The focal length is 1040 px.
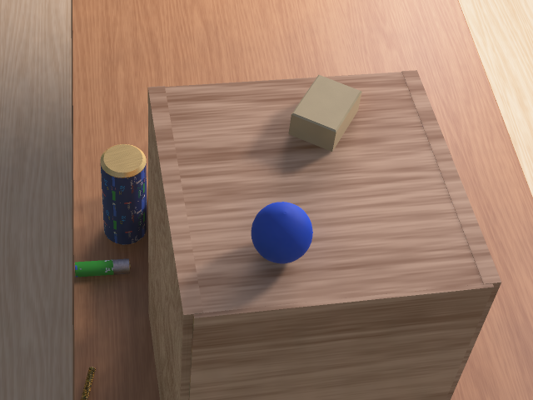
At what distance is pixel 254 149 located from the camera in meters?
0.914

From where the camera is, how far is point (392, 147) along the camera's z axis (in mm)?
930

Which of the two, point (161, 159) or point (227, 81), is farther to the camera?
point (227, 81)

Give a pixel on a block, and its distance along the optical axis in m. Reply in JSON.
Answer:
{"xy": [325, 112], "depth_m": 0.912}

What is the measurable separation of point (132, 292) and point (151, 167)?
291mm

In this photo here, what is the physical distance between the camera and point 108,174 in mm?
1193

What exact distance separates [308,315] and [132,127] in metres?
0.668

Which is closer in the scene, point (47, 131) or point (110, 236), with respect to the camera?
point (110, 236)

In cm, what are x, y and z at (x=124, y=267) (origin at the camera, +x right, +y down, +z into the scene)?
(-17.1, 8.2, 124.9)

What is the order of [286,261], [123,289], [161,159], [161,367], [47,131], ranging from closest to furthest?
1. [286,261]
2. [161,159]
3. [161,367]
4. [123,289]
5. [47,131]

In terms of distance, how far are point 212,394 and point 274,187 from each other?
18.5 centimetres

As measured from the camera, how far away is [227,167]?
898 mm

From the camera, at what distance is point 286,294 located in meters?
0.815

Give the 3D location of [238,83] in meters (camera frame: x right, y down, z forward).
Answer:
(-0.026, -0.108, 0.967)

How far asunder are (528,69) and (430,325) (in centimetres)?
176.2

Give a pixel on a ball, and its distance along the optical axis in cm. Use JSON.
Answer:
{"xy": [281, 232], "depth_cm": 79.9}

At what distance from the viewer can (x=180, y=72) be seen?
150.2cm

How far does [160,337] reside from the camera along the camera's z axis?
1068 millimetres

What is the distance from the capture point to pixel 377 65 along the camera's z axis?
1.550 m
